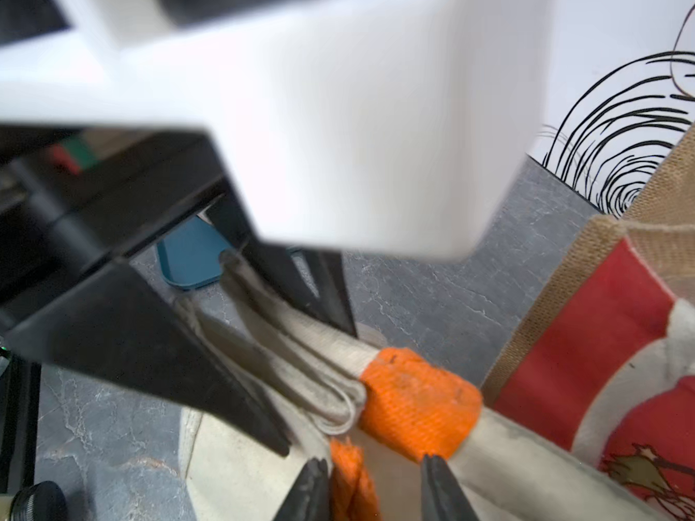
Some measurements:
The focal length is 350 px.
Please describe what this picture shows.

The picture shows a close view of black robotic gripper parts and a blurred white component above a beige fabric item with orange material, with a red and tan bag to the right and a grey marbled surface beneath.

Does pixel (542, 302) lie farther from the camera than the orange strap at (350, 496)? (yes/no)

Yes.

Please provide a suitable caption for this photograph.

A robotic gripper is positioned among fabric items on a grey marbled surface.

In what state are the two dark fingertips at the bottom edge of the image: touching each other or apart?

The two dark fingertips are apart.

